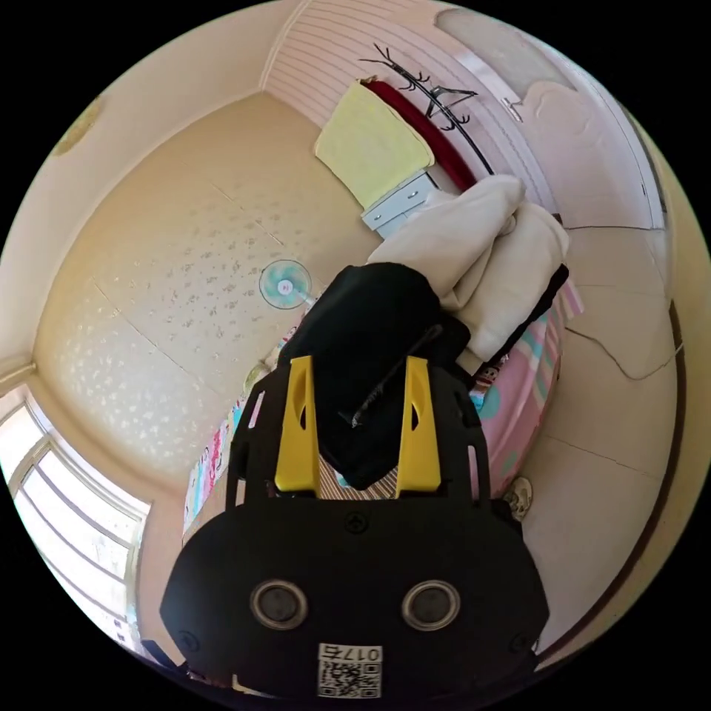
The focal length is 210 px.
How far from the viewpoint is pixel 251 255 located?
1.357 metres

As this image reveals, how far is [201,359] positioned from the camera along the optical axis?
138.5cm

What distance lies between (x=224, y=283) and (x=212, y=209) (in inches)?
24.86

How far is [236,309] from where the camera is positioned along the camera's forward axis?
4.650ft

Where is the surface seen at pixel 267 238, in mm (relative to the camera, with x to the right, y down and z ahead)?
(-702, -994, 1370)

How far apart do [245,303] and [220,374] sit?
611 millimetres

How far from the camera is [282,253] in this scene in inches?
57.38

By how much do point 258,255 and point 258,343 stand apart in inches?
27.42

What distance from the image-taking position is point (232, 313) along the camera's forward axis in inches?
55.58

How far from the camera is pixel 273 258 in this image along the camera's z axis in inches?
56.61

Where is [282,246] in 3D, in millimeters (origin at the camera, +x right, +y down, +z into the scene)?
(-594, -937, 1442)

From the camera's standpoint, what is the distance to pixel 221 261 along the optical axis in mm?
1267

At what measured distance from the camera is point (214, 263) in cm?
124.8

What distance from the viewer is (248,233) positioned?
1.297 m

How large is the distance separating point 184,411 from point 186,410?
2.6 centimetres

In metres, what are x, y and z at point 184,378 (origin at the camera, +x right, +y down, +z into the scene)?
(-1.420, 0.112, 1.351)

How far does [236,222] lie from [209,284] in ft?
1.730

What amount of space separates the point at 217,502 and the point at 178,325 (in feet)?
4.241
